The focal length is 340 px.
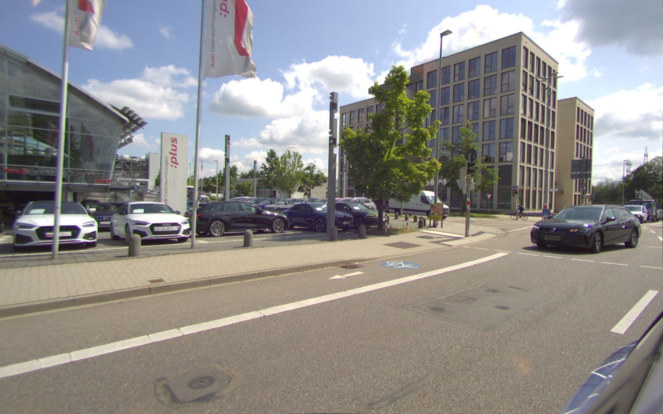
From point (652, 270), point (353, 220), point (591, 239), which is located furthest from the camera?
point (353, 220)

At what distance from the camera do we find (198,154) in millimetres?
9545

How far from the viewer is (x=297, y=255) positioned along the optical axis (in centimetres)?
884

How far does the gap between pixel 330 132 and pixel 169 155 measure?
293 inches

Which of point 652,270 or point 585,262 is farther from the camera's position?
point 585,262

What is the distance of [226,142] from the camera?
23.1m

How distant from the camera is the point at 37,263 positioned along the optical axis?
22.5 feet

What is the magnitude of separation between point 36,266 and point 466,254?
1005 cm

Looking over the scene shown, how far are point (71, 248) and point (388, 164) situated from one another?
10898 mm

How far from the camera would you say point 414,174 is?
14.3 meters

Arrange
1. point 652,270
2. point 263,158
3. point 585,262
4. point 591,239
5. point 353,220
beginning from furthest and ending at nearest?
point 263,158, point 353,220, point 591,239, point 585,262, point 652,270

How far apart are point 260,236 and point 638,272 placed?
37.4 ft

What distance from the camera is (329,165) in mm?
14836

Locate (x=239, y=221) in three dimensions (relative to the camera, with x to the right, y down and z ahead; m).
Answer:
(-3.69, 0.75, 14.48)

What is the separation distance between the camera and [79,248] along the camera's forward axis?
9624 mm

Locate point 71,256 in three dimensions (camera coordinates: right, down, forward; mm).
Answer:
(-5999, 1201, 8054)

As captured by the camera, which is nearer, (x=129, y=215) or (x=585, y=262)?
(x=585, y=262)

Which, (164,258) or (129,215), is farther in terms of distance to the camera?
(129,215)

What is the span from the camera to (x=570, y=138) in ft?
232

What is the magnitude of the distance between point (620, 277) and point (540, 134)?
2319 inches

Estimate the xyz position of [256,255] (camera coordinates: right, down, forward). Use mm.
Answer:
(-1767, 1259, 8610)

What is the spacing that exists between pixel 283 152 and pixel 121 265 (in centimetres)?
3343

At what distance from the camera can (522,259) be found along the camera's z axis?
9.13m
